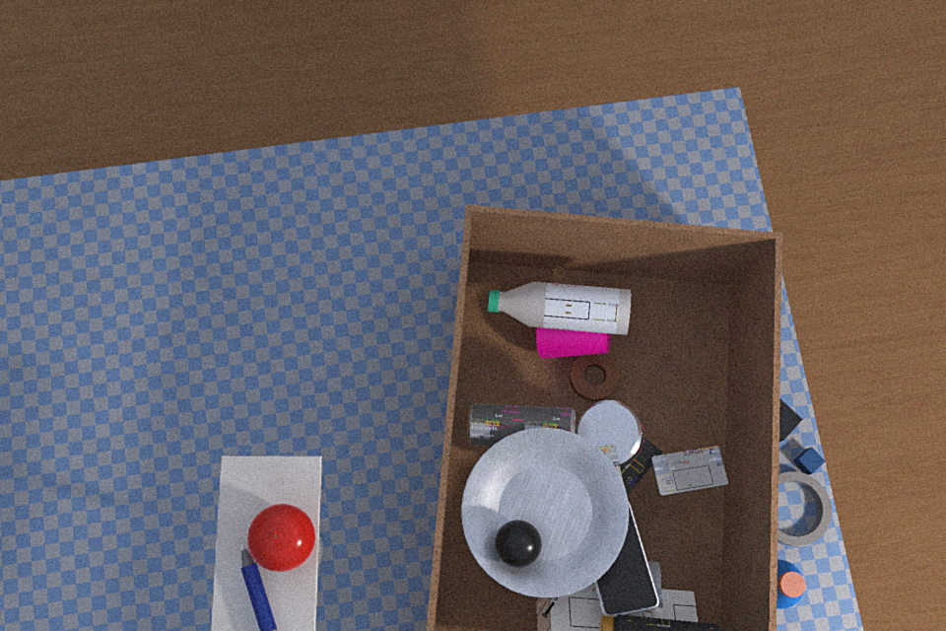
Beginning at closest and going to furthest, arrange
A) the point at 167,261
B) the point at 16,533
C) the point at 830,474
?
the point at 16,533 → the point at 167,261 → the point at 830,474

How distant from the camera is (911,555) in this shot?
2077mm

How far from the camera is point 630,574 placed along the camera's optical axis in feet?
4.140

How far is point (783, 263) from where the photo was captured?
2219 millimetres

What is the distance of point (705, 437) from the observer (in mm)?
1453

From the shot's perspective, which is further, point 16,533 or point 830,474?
point 830,474

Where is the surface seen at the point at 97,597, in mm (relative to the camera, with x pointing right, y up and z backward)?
(-505, -379, -1385)

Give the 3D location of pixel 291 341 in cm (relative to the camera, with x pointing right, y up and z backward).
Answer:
(-26.0, -3.7, -147.5)

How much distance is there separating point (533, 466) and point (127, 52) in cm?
153.5

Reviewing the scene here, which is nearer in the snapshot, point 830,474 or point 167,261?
point 167,261

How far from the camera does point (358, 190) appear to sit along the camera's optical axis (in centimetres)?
153.2

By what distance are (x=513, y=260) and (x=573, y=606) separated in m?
0.494

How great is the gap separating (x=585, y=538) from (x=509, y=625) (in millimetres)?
213

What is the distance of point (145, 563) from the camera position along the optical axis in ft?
4.583

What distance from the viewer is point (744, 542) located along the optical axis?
1314 mm

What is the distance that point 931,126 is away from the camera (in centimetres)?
230.4

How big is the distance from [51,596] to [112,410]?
0.850 feet
